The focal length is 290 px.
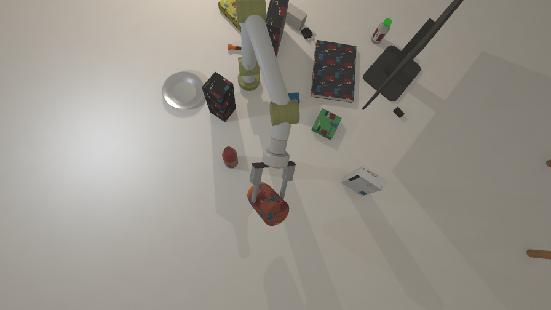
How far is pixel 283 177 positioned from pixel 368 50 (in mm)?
723

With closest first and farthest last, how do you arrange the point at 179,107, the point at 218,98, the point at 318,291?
the point at 218,98 → the point at 318,291 → the point at 179,107

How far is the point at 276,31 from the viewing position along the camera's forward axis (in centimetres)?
99.3

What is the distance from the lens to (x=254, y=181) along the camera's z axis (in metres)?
0.803

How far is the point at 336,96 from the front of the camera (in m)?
1.134

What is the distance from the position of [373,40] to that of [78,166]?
1.235m

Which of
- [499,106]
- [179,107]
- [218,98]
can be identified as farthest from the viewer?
[499,106]

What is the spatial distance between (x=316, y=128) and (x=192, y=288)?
27.49 inches

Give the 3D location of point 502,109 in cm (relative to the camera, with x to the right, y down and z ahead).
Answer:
(94.8, -18.9, 121.4)

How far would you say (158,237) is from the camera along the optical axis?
3.189 feet

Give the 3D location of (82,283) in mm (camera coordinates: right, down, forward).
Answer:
(-611, 406, 919)

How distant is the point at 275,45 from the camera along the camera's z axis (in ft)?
3.519

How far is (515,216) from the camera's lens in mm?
1104

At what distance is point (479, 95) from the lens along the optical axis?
48.10 inches

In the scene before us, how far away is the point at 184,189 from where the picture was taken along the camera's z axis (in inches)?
40.09

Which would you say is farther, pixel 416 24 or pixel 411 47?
pixel 416 24

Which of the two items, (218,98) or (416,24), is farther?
(416,24)

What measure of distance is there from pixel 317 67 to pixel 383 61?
289 millimetres

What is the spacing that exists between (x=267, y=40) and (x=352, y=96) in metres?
0.530

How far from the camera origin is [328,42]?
1191 millimetres

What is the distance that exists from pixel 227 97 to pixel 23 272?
84.6cm

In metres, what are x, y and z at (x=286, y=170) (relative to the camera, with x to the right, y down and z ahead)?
(0.032, 0.044, 0.854)
